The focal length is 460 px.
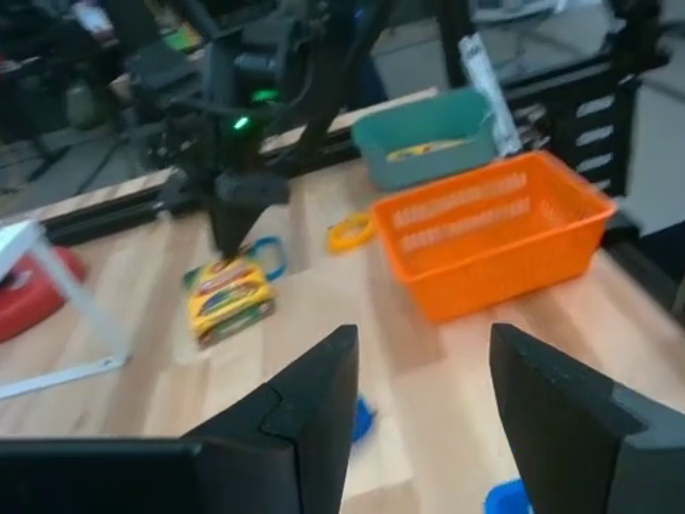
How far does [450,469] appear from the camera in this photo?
0.246m

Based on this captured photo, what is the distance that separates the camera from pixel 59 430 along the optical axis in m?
0.364

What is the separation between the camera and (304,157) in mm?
614

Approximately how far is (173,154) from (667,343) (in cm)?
39.4

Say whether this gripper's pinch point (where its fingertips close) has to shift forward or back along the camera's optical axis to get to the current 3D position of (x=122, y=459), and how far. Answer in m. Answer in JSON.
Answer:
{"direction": "back", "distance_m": 0.072}

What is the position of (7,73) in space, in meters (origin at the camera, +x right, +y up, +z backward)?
(-2.473, 1.363, -3.671)

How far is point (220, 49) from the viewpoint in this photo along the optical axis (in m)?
0.376

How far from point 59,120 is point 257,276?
14.363 feet

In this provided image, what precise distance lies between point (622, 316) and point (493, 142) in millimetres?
256

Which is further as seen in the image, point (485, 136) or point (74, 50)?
point (74, 50)

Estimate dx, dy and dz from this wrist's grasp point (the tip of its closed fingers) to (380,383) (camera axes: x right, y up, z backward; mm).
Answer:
(5, -65, -201)

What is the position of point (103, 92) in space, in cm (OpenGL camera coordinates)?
(-192.3, 133.5, -392.8)

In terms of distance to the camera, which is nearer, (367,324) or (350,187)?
(367,324)

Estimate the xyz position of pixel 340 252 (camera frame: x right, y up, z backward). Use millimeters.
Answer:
(-1, 5, -450)

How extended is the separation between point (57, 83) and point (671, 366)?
457.3 cm

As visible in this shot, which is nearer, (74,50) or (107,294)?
(107,294)

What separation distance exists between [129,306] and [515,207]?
38.5cm

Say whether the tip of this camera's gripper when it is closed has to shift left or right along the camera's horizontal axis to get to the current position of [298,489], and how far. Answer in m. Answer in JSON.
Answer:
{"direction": "left", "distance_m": 0.026}

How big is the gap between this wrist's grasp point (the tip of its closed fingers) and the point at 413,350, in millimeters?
222

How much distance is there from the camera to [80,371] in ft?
1.355

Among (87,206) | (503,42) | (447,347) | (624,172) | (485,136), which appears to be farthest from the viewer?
(503,42)

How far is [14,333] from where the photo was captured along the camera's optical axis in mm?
494

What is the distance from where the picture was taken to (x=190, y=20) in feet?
1.208

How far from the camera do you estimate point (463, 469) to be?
0.244 m

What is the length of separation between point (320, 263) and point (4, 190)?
3902mm

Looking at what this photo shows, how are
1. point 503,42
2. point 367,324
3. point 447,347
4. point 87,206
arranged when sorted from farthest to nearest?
point 503,42 → point 87,206 → point 367,324 → point 447,347

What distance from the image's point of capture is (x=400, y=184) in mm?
507
